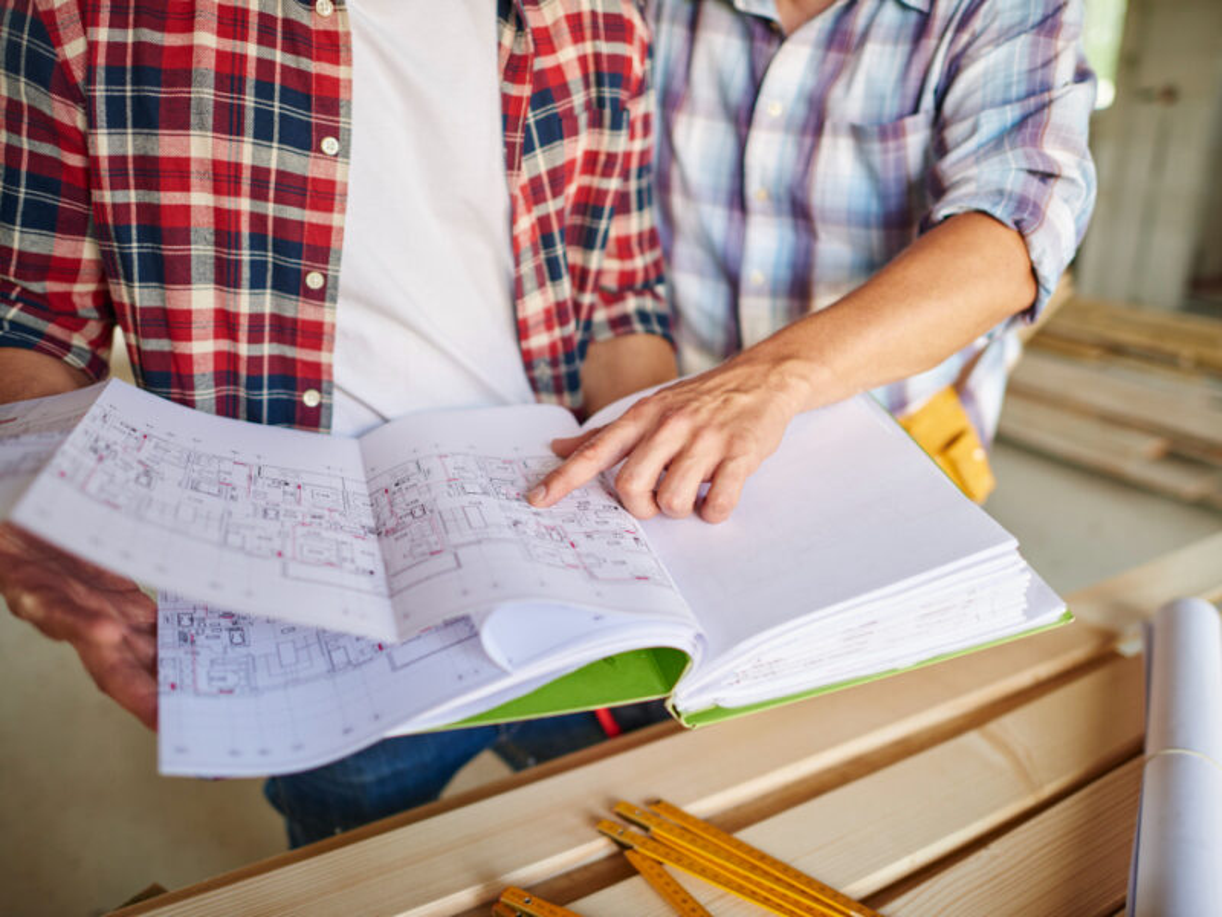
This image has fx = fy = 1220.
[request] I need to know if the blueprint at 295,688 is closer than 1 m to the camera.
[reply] Yes.
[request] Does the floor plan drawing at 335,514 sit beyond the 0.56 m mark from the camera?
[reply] Yes.
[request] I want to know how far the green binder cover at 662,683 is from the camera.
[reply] Approximately 0.826 m.
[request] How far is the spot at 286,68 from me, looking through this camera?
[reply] Approximately 1.028 m.
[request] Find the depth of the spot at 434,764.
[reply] Approximately 1.237 m.
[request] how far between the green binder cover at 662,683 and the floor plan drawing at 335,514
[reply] Approximately 0.256 m.
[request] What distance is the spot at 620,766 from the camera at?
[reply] Approximately 0.968 m.
